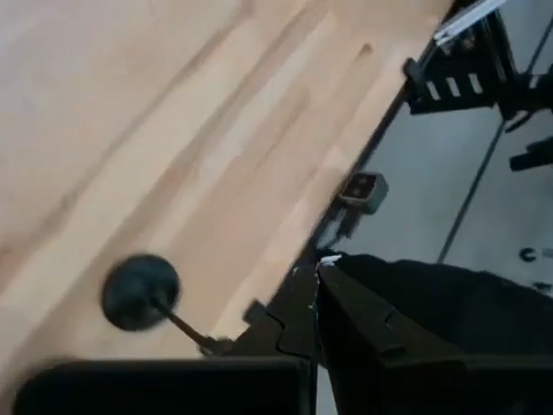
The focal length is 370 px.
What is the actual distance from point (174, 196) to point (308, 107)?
192 mm

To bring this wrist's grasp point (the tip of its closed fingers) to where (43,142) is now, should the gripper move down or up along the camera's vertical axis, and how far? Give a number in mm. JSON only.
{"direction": "up", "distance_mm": 69}

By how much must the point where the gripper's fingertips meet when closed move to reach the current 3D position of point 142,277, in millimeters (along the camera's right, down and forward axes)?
(-128, 41, 216)

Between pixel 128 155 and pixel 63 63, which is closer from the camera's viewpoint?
pixel 63 63

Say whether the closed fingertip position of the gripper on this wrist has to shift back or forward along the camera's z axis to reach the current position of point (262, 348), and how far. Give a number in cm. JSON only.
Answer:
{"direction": "back", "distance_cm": 4.9}

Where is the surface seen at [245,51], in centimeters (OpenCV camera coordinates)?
(-3.1, -15.8, 37.8)

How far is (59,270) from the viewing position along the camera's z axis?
0.957 ft

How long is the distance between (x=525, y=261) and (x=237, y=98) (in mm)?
3831

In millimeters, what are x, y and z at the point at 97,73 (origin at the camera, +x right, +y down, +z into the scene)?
(-142, -107, 296)

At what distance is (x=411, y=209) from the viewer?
85.69 inches

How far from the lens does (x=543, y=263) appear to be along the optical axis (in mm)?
3511

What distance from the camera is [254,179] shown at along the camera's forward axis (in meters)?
0.40

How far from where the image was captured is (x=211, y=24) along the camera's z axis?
35.2 cm

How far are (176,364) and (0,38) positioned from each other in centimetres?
31.5

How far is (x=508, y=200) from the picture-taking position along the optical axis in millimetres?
3016

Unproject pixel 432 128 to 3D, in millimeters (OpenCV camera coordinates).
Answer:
(938, -474, 2238)

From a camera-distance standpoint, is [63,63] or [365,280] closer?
[63,63]

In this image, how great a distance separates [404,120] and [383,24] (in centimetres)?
167.1

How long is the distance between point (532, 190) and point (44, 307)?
153.68 inches

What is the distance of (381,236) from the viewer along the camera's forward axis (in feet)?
6.64

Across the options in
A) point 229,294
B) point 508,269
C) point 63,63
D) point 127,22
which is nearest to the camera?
point 63,63

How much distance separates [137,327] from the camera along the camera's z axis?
326mm

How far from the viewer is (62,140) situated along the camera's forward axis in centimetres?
28.5

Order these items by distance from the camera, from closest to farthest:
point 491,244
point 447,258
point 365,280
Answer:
1. point 365,280
2. point 447,258
3. point 491,244

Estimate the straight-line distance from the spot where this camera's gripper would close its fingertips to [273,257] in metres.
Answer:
0.32

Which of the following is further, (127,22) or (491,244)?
(491,244)
